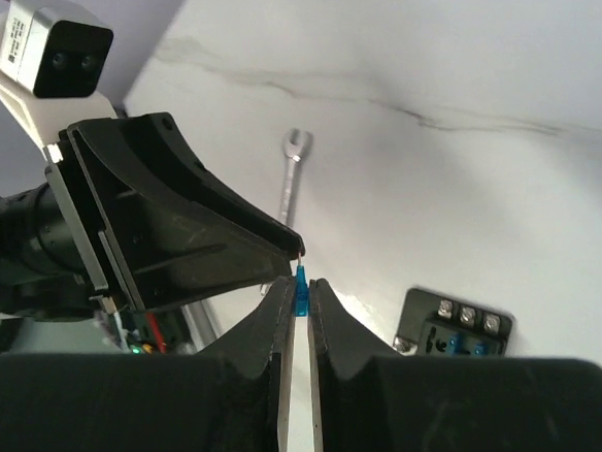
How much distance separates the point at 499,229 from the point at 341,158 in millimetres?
141

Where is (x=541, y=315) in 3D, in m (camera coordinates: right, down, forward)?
(0.142, 0.053, 0.232)

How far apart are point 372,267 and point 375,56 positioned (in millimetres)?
174

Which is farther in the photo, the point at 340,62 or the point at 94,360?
the point at 340,62

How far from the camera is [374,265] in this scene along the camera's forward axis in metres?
0.31

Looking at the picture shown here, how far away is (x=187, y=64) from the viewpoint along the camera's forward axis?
533 millimetres

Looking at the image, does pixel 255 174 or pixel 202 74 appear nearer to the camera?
pixel 255 174

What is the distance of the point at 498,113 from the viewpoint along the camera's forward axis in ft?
0.87

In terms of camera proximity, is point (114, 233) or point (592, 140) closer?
point (114, 233)

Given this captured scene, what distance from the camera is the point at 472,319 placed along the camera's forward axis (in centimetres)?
25.1

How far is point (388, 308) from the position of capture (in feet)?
0.97

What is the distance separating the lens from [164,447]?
2.9 centimetres

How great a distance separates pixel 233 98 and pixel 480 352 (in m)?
0.36

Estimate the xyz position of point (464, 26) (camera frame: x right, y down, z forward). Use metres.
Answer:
(0.117, -0.142, 0.288)

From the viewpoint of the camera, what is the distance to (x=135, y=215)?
0.677ft

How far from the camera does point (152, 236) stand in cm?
21.0

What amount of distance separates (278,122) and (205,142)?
12.1 cm
